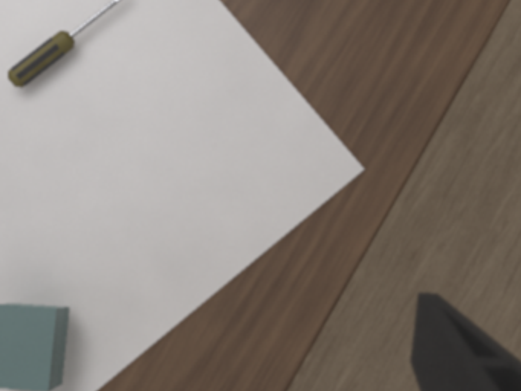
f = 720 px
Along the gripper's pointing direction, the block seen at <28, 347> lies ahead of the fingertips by 8.6 inches.
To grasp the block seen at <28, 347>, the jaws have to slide left.
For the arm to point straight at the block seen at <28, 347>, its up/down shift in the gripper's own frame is 5.1 inches down.
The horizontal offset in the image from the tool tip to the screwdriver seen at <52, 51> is 4.2 inches to the left.
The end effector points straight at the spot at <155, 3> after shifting 1.9 inches to the left and 1.8 inches up.
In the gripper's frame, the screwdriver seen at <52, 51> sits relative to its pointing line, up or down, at 0.7 inches up.
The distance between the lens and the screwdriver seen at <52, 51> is 16.8 inches.
